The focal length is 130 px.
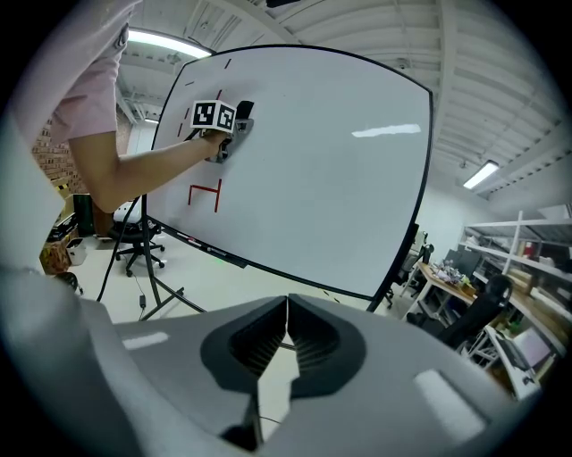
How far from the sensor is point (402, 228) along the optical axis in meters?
0.37

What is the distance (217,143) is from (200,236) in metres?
0.37

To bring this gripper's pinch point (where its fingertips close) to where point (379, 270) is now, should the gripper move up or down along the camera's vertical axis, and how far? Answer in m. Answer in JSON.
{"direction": "down", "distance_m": 0.103}

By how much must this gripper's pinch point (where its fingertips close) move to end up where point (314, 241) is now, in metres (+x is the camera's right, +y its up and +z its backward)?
(0.094, 0.008, -0.323)

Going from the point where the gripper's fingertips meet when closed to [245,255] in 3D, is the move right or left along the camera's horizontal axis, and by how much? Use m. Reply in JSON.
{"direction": "left", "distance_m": 0.148}

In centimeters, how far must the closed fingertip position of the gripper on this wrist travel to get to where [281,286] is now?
170.5

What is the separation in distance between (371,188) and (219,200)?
1.675ft

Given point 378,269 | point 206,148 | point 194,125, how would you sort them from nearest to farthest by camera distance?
1. point 194,125
2. point 206,148
3. point 378,269

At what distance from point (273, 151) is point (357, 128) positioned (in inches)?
10.83

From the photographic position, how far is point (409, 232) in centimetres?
37.1

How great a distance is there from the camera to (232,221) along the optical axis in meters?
0.46

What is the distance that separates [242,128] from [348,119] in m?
0.32

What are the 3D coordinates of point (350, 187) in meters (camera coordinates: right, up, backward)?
(0.192, 0.121, -0.376)

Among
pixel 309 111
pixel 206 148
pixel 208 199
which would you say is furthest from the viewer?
pixel 208 199

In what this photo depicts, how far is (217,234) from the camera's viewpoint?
0.48 metres

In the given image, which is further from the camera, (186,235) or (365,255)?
(186,235)

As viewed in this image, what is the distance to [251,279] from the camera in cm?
160.3

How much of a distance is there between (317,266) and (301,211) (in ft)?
0.65

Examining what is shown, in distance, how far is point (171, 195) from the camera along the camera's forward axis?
1.588 ft

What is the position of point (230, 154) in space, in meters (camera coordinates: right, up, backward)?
(-0.196, 0.251, -0.408)

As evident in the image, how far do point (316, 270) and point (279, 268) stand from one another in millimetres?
133

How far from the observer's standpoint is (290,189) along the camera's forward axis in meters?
0.41

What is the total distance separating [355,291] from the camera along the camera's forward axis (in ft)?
1.47

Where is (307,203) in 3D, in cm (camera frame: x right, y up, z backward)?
(6.1, 7.3, -40.7)

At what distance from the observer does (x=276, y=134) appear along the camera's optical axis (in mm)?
373

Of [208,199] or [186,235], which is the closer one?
[208,199]
